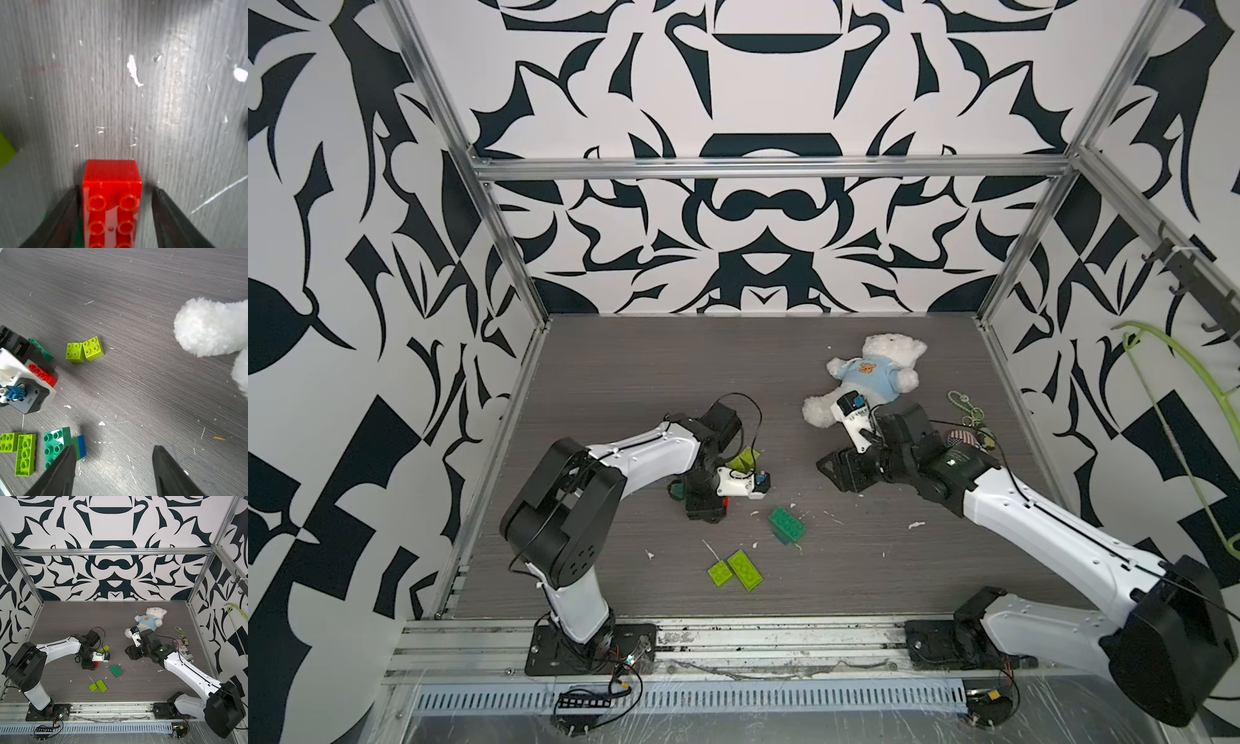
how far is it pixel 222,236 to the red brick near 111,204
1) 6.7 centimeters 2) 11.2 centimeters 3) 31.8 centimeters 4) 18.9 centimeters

2) 11.2 centimeters

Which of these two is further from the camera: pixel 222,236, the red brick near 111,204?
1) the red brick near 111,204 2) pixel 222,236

2) pixel 222,236

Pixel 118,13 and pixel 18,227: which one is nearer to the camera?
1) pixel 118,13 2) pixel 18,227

1) pixel 118,13

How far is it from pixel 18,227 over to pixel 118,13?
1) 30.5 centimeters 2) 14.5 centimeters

2) 14.5 centimeters

